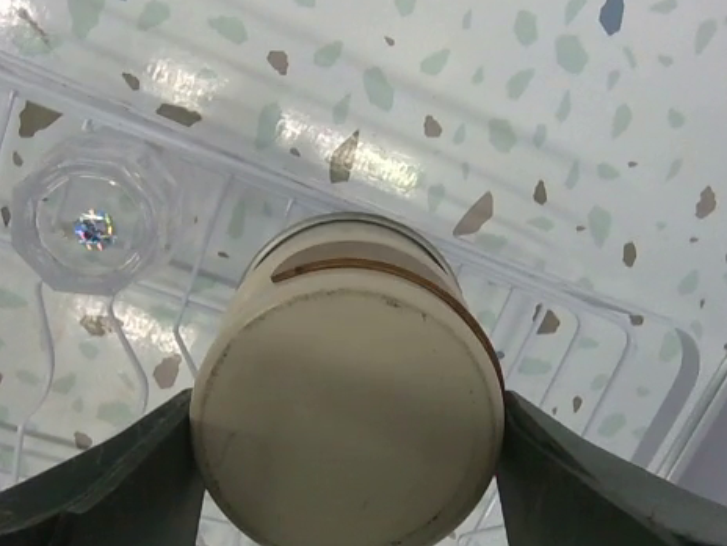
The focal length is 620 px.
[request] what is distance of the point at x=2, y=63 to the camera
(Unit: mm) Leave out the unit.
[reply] 268
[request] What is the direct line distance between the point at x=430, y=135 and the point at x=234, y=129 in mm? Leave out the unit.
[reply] 94
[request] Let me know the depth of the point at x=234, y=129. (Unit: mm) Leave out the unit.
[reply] 292
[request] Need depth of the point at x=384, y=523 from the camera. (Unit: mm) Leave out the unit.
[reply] 127
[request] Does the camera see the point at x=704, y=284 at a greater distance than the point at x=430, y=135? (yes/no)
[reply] Yes
